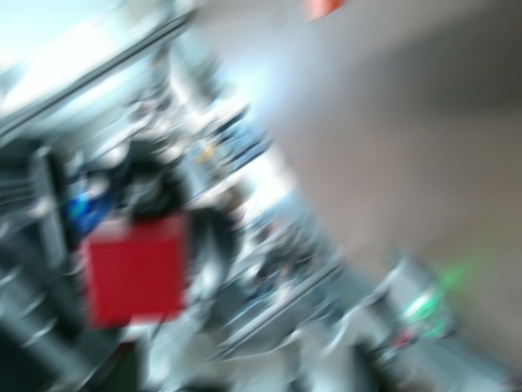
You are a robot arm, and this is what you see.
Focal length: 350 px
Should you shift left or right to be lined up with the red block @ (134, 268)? left
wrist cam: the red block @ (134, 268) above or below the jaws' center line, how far up by 37 millimeters
